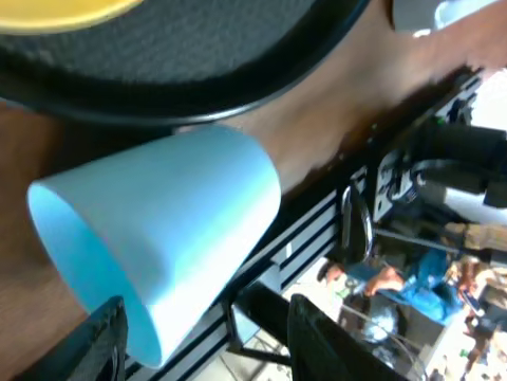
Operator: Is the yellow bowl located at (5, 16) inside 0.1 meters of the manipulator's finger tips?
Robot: yes
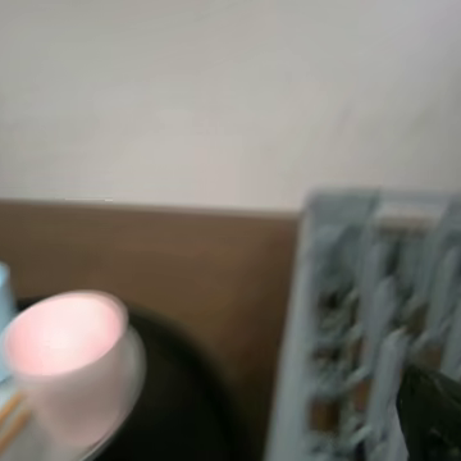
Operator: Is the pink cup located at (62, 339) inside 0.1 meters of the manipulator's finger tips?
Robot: no
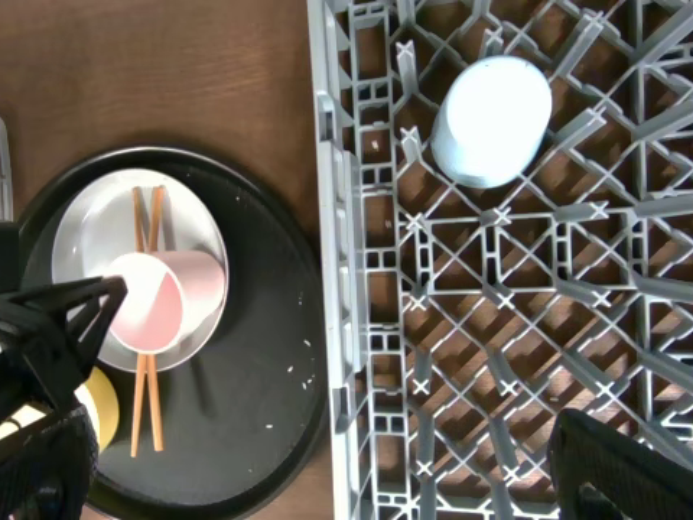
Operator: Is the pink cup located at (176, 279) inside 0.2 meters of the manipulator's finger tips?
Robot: no
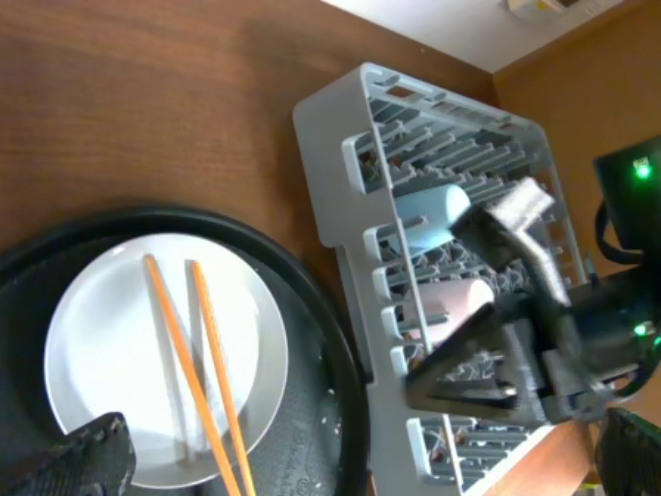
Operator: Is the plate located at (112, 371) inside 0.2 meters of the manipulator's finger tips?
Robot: no
